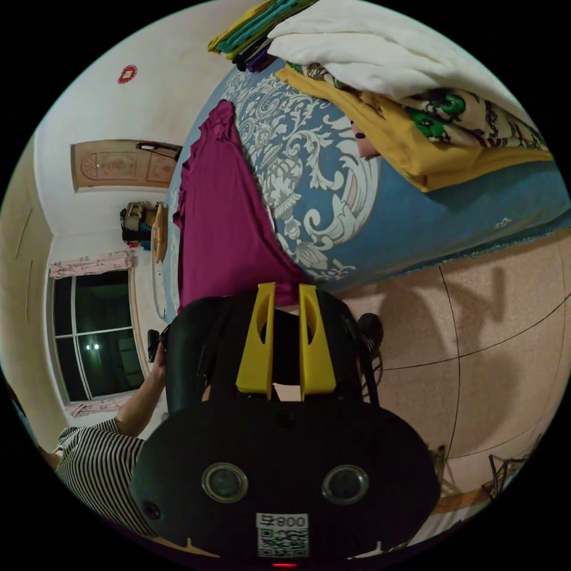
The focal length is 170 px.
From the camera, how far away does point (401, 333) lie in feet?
2.530

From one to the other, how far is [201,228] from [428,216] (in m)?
0.623

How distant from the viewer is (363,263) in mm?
236

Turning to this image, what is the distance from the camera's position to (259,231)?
0.874 feet

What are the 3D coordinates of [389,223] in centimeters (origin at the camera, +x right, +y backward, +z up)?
(11.9, -16.2, 7.9)

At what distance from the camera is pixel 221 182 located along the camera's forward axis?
404 millimetres

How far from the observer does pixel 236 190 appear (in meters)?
0.333

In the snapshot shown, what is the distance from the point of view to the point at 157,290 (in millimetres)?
1601

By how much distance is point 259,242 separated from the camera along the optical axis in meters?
0.274

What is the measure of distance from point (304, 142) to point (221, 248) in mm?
304

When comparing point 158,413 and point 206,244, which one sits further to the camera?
point 158,413

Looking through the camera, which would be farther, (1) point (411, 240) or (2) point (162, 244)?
(2) point (162, 244)

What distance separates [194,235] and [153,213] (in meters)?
4.326

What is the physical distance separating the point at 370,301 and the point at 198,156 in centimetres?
122.1

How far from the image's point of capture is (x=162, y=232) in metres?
1.261

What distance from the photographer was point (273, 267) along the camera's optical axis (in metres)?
0.283

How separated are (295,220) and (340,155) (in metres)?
0.110

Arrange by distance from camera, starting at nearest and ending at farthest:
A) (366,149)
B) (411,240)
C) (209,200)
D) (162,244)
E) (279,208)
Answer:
(366,149)
(411,240)
(279,208)
(209,200)
(162,244)

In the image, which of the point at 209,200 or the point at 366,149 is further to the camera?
the point at 209,200

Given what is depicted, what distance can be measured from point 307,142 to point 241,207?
7.25 inches

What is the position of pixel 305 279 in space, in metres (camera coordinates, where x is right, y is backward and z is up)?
(0.033, -0.298, 0.023)

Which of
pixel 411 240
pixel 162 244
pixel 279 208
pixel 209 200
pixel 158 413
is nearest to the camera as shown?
pixel 411 240

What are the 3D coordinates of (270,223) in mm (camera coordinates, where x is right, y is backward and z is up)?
(-26, -260, 112)
